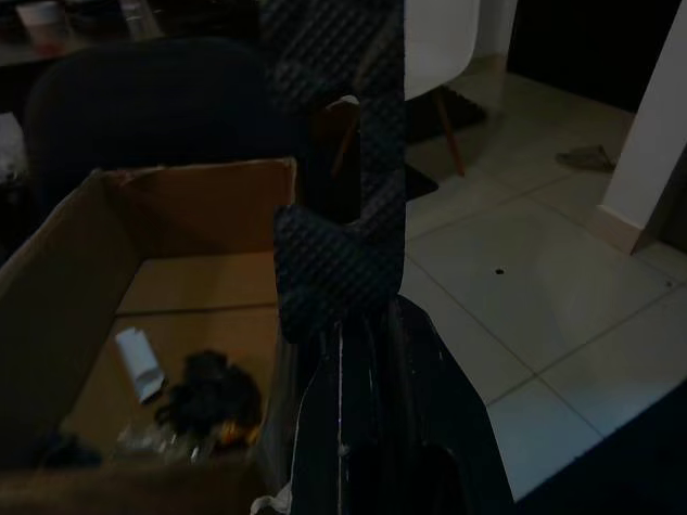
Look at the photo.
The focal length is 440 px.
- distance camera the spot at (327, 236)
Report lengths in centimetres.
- 8.3 centimetres.
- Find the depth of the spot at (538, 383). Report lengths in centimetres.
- 99.1 centimetres.
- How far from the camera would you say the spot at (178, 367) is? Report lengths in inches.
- 23.0 inches.
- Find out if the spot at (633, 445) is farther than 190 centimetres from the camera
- No.
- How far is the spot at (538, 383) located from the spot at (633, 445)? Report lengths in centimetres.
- 19.9 centimetres.
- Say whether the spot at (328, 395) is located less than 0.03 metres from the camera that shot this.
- No.
